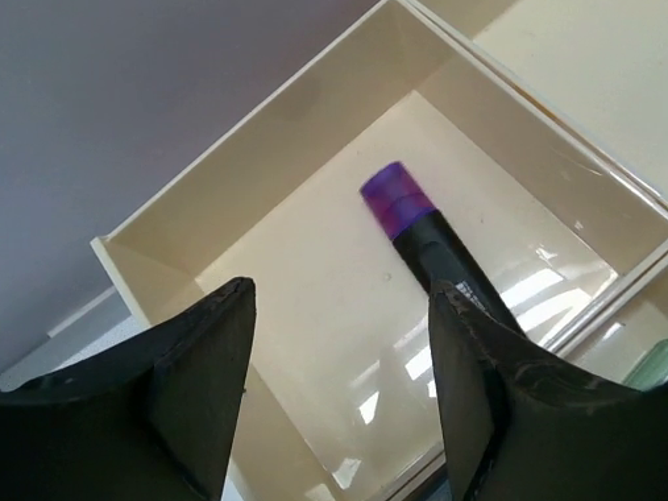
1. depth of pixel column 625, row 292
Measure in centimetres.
Approximately 16.1 cm.
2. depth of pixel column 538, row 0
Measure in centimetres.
Approximately 27.2 cm.
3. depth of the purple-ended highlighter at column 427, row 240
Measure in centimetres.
Approximately 23.3 cm.
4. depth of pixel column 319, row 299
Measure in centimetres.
Approximately 26.0 cm.
